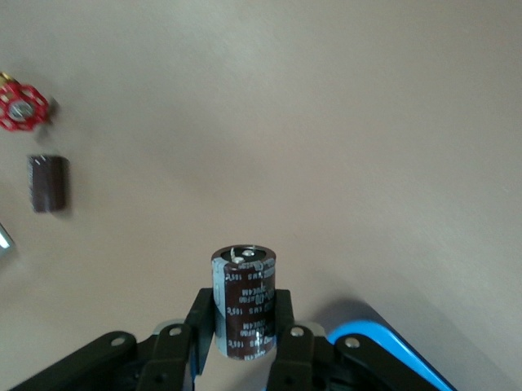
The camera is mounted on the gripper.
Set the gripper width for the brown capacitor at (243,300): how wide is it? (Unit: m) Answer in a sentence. The breadth of the brown capacitor at (243,300) is about 0.028 m.
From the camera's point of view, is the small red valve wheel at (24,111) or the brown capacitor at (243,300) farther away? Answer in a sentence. In this photo, of the brown capacitor at (243,300) and the small red valve wheel at (24,111), the more distant one is the small red valve wheel.
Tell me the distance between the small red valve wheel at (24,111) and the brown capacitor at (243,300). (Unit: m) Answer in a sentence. A straight line from the small red valve wheel at (24,111) to the brown capacitor at (243,300) would be 0.320 m long.
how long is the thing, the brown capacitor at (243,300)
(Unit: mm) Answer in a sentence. In the real world, the longest dimension of the brown capacitor at (243,300) is about 54 mm.
